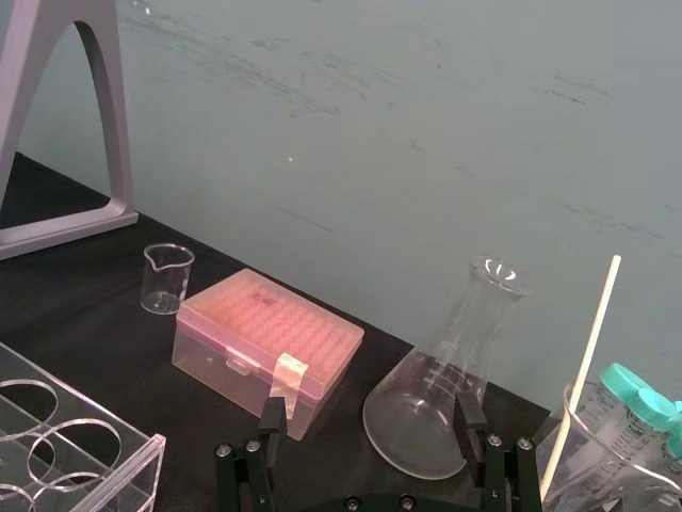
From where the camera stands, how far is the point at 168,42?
0.691m

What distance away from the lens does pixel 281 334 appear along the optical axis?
30.0cm

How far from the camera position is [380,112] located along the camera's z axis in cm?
61.8

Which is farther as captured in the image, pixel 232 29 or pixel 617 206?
pixel 232 29

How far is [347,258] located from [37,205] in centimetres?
43.0

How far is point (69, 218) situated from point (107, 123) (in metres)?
0.099

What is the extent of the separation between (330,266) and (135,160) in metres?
0.426

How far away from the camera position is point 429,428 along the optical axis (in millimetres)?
284

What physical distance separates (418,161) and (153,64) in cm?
48.5

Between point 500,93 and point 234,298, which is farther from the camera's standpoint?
point 500,93

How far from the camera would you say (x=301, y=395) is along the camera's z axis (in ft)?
0.879

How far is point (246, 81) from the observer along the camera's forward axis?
2.196 feet

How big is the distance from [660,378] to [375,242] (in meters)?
0.461

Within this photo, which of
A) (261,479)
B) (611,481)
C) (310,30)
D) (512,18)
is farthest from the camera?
(310,30)

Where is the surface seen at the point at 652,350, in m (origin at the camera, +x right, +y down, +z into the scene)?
(0.442, 0.126, 0.598)

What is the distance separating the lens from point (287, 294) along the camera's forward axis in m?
0.341

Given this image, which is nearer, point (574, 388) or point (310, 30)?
point (574, 388)

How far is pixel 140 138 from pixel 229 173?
19.5 centimetres

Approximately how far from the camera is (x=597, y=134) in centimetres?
53.9

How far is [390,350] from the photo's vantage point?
410 mm

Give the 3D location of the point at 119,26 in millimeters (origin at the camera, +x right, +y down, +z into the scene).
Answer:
(-386, -405, 712)

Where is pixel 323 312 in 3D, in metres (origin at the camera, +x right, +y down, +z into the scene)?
(-0.018, 0.040, 0.338)

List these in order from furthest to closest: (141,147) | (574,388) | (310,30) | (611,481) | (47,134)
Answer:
(47,134) > (141,147) > (310,30) > (574,388) > (611,481)
